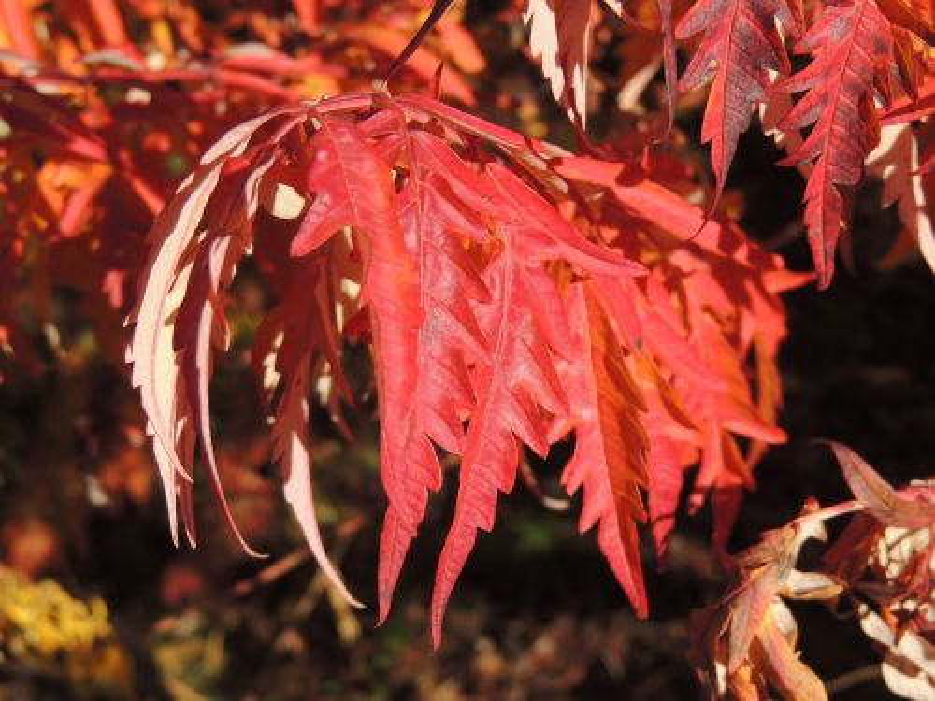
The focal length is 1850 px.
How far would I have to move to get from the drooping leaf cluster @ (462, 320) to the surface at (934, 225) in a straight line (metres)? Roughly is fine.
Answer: 0.14 metres
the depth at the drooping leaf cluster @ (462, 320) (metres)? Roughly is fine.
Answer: 0.37 metres
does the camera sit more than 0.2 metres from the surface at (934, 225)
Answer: Yes
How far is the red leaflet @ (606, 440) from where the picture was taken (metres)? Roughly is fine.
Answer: 0.41 metres
